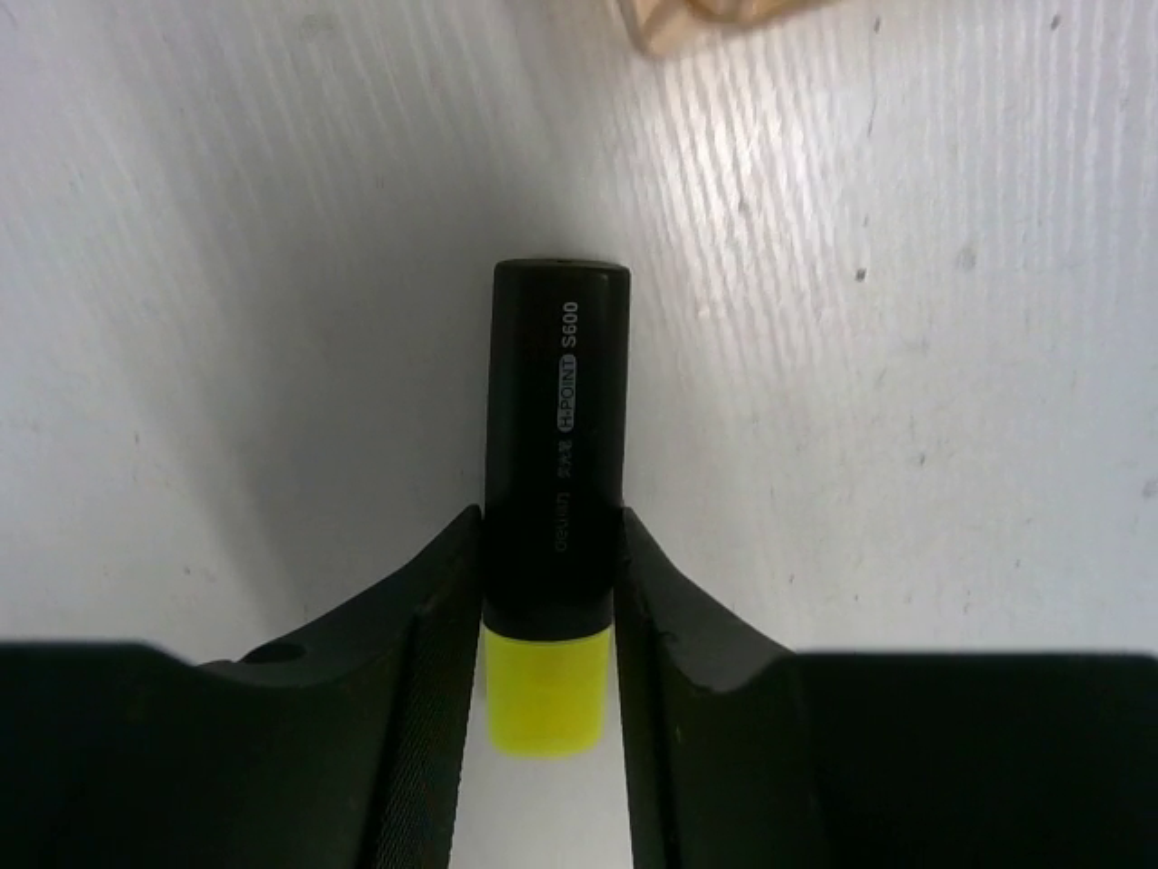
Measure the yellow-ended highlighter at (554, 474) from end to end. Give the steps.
Real size ≈ 9.5 cm
Edges: (544, 756), (562, 262)
Size in the image = √((562 − 544)² + (756 − 262)²) = 494 px
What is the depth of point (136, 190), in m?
0.122
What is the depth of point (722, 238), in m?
0.127
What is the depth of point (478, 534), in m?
0.130
